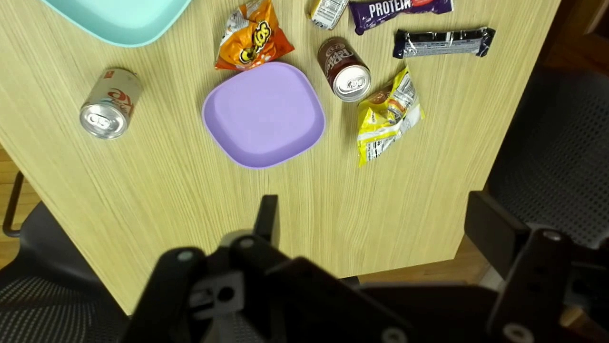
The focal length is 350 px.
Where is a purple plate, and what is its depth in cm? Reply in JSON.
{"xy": [265, 114], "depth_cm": 59.2}
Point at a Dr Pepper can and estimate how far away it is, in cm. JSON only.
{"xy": [340, 67], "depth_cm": 45.7}
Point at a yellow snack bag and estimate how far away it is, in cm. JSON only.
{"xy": [387, 119], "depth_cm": 57.9}
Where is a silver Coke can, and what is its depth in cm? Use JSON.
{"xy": [112, 102], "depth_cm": 43.8}
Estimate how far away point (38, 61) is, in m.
0.487
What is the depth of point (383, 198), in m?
0.778
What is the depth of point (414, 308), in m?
0.088
